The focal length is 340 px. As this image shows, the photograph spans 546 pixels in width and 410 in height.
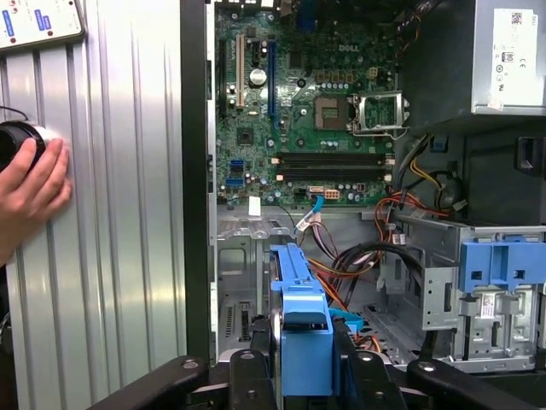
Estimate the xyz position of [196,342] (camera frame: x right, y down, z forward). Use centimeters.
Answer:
(-6.4, 11.1, 28.0)

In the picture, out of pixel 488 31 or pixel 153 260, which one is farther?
pixel 153 260

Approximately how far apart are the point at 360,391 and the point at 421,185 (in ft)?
1.381

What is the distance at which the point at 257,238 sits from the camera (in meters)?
0.293

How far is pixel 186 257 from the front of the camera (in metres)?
0.274

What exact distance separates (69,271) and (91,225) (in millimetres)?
66

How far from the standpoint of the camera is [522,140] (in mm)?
316

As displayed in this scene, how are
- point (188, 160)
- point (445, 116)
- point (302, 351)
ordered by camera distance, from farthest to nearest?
1. point (445, 116)
2. point (188, 160)
3. point (302, 351)

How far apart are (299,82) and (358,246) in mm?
217

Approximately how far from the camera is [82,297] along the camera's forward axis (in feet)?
1.426

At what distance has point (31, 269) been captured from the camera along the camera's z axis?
428mm

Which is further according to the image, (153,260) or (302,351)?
(153,260)

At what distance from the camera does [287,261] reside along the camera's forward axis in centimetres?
21.9

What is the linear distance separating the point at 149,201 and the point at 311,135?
0.225 meters

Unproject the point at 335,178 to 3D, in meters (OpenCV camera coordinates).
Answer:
(0.080, -0.039, 0.435)

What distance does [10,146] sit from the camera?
1.216 ft

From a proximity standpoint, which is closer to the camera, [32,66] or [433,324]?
[433,324]

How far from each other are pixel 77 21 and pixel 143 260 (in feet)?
0.989

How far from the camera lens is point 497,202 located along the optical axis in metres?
0.400

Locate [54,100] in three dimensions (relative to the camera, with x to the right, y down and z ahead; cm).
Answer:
(-27.3, -13.6, 41.6)

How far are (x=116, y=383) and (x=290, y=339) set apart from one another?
423 mm

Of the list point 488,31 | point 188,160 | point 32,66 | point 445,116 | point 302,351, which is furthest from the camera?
point 32,66

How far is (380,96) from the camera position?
1.390 ft
